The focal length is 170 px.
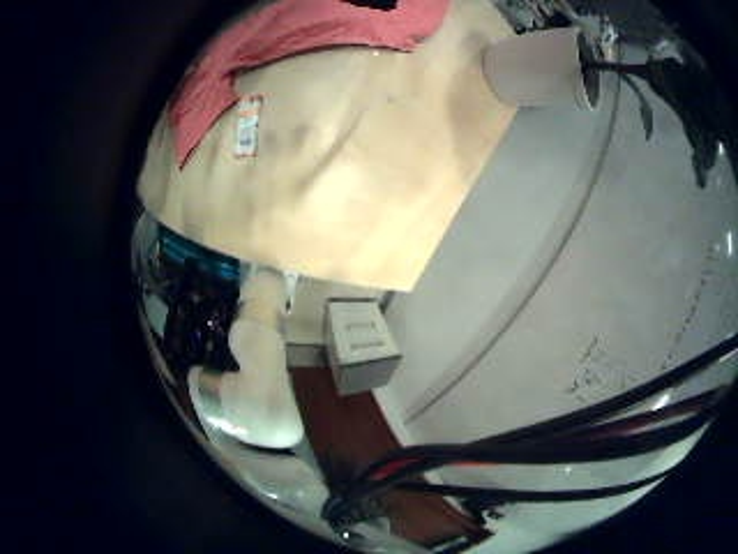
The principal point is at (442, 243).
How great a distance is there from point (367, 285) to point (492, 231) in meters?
0.644

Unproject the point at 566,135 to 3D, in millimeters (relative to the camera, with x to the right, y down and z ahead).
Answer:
(615, -545, 653)

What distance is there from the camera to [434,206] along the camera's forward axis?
37.6 cm

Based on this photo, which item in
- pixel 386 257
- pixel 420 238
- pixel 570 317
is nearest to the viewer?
pixel 386 257

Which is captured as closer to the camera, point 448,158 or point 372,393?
point 448,158

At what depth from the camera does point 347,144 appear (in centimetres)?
22.5

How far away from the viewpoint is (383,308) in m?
1.311

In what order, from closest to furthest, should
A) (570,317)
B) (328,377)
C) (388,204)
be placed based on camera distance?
1. (388,204)
2. (570,317)
3. (328,377)

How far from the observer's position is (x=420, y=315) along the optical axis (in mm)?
1026

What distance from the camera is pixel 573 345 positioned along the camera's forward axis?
1.571 ft

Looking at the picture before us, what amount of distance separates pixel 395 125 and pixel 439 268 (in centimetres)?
84.3

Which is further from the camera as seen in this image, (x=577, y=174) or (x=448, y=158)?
(x=577, y=174)

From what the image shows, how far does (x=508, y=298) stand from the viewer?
70.7 centimetres

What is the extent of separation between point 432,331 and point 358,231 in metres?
0.830

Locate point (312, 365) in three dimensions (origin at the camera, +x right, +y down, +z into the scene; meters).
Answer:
(-1.227, 1.144, 1.145)

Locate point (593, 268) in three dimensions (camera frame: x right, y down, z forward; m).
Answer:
(0.553, 0.091, 0.503)

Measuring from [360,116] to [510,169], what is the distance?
2.678 feet

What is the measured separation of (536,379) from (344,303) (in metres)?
1.207

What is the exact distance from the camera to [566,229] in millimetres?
607

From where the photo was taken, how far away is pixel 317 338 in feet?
3.766

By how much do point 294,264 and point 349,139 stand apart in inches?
9.43

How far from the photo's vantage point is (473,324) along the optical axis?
783 mm

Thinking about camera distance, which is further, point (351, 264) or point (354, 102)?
point (351, 264)
